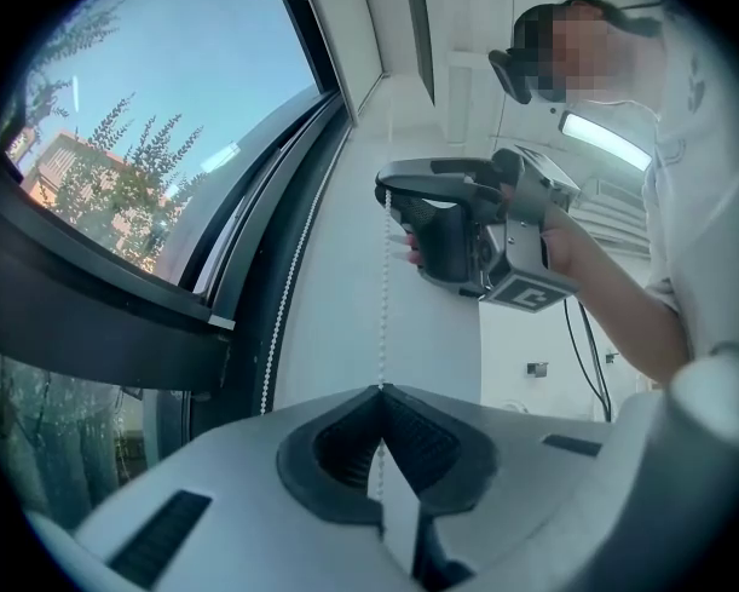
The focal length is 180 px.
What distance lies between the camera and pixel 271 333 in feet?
0.636

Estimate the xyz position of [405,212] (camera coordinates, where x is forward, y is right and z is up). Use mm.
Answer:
(158, 33, 77)

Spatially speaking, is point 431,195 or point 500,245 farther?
point 431,195

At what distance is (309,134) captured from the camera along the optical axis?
0.280 metres

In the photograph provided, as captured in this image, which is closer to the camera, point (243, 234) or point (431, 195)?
point (431, 195)

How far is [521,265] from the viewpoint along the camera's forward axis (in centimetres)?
9.2

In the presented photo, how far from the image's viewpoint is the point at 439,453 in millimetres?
58

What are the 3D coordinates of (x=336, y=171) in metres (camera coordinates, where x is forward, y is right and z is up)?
(0.324, -0.067, 0.250)

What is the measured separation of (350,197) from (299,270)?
14.7cm

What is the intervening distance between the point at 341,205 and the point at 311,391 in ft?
0.903

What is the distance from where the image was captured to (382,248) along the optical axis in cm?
23.0

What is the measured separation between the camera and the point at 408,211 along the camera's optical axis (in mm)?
155

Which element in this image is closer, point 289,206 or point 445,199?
point 445,199

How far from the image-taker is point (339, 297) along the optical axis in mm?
224

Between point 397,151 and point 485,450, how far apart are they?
42.1cm

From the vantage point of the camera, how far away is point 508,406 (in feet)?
3.508

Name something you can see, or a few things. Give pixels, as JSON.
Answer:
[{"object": "white bead chain", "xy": [384, 296]}]

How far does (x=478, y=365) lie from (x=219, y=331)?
0.938ft
